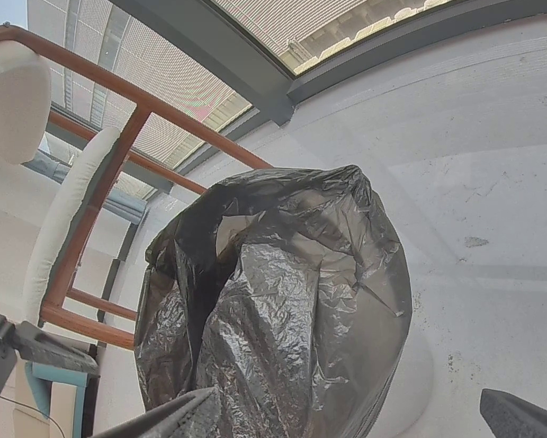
Q: what is distance of the spot at (327, 342) to the camera
Roughly is fine. Answer in a sentence.
A: The estimated depth of the spot at (327, 342) from the camera is 126 mm.
Q: What distance separates the spot at (322, 255) from the camera? Roughly is fine. Tell me briefly.
A: The depth at the spot at (322, 255) is 156 mm.
Q: Which is the more distant of the spot at (136, 116) and the spot at (255, 15)? Answer in a sentence.
A: Between the spot at (255, 15) and the spot at (136, 116), the one that lies farther from the camera is the spot at (255, 15).
Q: If you measured from the camera, would the spot at (364, 228) or the spot at (376, 327) be closer? Answer in a sentence.
A: Of the spot at (364, 228) and the spot at (376, 327), the lower depth value goes to the spot at (376, 327).
Q: distance between the spot at (255, 15) and the spot at (388, 291)? Roughly is fine. Answer in a sentence.
A: In the real scene, the spot at (255, 15) and the spot at (388, 291) are separated by 897 mm, point to point.
Q: Compute the depth of the spot at (388, 291) in camera coordinates. Roughly is fine. Answer in a sentence.
A: The range from the camera to the spot at (388, 291) is 134 mm.
Q: So how far is the spot at (136, 116) from the spot at (376, 327)? Roughly is fine. Answer in a sentence.
A: The distance from the spot at (136, 116) to the spot at (376, 327) is 520 mm.
